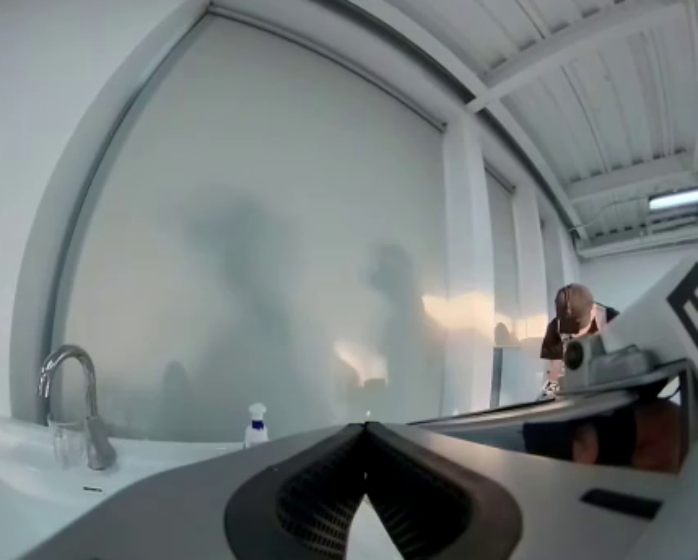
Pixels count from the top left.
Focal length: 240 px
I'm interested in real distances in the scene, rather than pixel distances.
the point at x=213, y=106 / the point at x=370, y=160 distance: 28 in
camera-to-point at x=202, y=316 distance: 26 in
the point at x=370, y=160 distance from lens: 45 in
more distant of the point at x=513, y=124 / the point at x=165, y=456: The point at x=513, y=124
